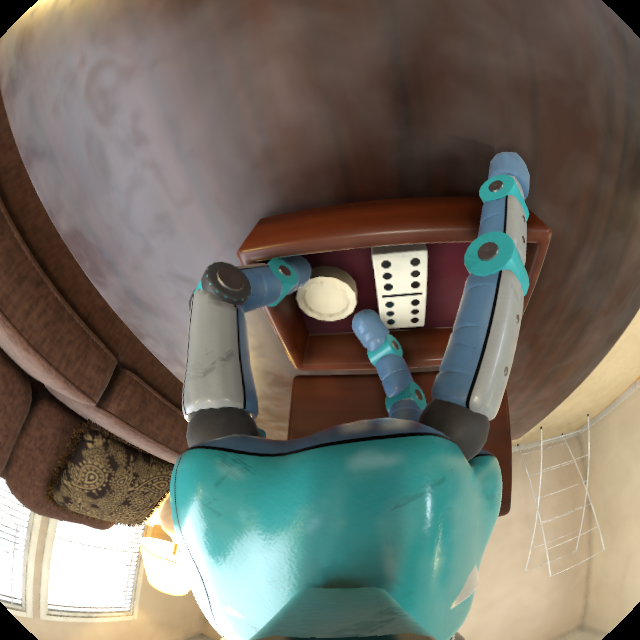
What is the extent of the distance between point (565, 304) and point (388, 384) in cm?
14.1

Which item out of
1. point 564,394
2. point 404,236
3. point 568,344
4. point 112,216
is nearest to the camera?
point 404,236

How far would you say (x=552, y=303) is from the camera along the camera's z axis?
120 mm

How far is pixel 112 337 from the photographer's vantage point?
1.561 ft

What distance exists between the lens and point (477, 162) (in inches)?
3.06

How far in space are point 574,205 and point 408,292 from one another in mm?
106

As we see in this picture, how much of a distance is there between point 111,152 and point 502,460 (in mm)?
265

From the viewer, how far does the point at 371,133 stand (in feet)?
0.260

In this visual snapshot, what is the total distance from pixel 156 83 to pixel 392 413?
7.22 inches

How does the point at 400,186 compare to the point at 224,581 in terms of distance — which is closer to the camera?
the point at 224,581

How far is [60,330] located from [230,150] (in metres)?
0.522

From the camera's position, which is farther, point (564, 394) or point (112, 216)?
point (564, 394)

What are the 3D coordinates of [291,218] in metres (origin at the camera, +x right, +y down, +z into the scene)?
(-0.012, -0.043, 0.103)

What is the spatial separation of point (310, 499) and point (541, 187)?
141 millimetres

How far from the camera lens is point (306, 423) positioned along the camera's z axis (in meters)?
0.136

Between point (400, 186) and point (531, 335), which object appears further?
point (531, 335)

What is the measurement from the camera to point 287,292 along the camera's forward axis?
0.316 feet

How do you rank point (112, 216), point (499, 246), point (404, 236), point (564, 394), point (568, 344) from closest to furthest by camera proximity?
1. point (499, 246)
2. point (404, 236)
3. point (112, 216)
4. point (568, 344)
5. point (564, 394)

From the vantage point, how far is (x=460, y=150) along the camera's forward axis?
0.076m

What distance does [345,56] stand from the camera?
0.057 meters

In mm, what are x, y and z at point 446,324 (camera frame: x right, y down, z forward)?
(74, 3, 139)

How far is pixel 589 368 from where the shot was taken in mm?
164

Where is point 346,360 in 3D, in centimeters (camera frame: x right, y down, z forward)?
(1.5, 2.3, 14.2)
